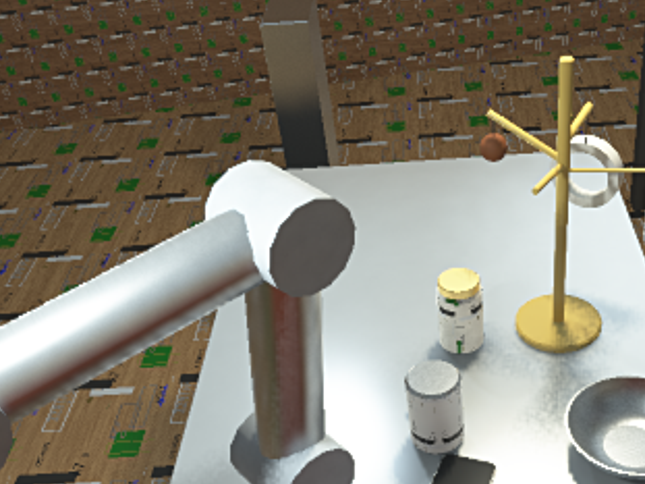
the camera and the can at 434,406 less than 0.53 m apart?
1: Yes 2: No
2
Which of the bowl at 635,426 and point 550,308 is at the front, depth-wise?
1: point 550,308 2: the bowl at 635,426
2
Estimate the camera's range to point 581,347.
1: 1.79 m 2: 1.27 m
2
What distance separates point 332,372 from the camera?
1: 1.32 m 2: 0.24 m 3: 0.75 m 4: 0.43 m
1
